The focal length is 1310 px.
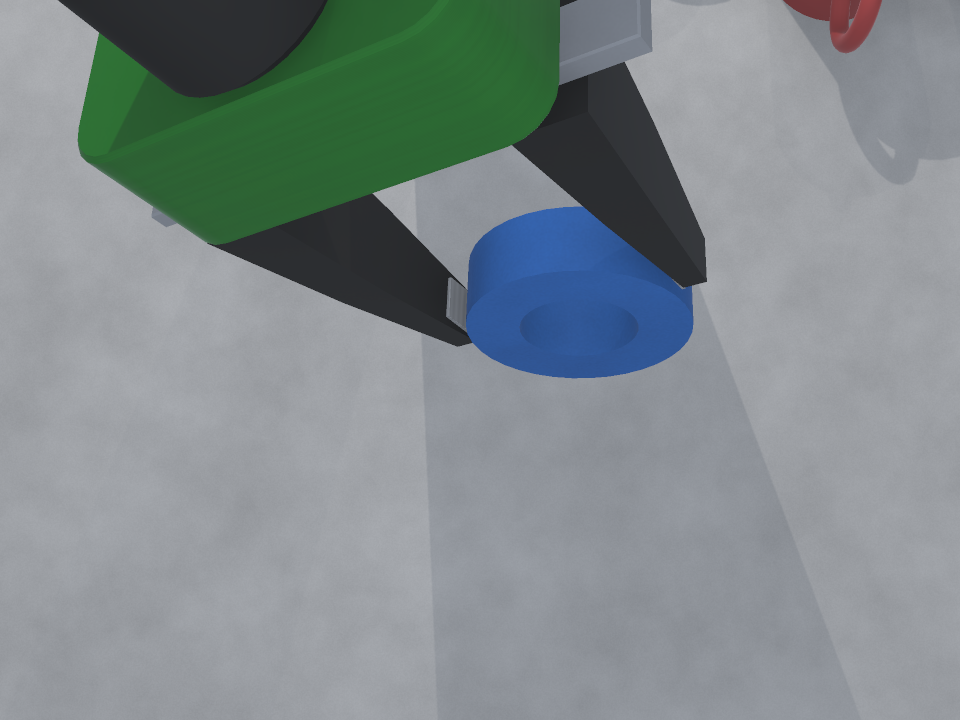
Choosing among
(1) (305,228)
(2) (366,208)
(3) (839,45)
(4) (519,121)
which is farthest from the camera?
(3) (839,45)

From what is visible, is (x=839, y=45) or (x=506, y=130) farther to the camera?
(x=839, y=45)

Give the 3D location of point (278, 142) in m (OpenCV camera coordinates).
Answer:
(-0.040, -0.043, 0.257)

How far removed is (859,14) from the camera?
63.3 centimetres

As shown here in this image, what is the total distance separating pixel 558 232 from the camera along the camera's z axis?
13.03 inches

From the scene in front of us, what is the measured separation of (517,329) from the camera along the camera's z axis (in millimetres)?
354

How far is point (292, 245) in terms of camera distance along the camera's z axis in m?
0.308

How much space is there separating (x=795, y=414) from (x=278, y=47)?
19.84 inches

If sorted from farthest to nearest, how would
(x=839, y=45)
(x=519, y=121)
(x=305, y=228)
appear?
1. (x=839, y=45)
2. (x=305, y=228)
3. (x=519, y=121)

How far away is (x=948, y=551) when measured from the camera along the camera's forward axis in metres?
0.682

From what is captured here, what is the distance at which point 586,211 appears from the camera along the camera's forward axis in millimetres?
333

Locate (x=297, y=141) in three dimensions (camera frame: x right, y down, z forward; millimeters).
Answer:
(-36, -43, 256)

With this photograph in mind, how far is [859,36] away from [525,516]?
294mm

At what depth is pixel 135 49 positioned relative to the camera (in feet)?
0.779

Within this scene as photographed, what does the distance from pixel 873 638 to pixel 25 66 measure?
1.796 feet

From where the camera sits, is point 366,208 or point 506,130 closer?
point 506,130

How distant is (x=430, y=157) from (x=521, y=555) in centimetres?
44.8

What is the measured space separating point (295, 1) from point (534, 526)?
0.478m

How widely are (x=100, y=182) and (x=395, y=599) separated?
0.902 feet

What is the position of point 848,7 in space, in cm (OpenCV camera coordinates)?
(19.4, -18.5, 68.8)

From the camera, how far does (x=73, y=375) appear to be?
69.5 centimetres

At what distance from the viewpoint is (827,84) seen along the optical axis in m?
0.713
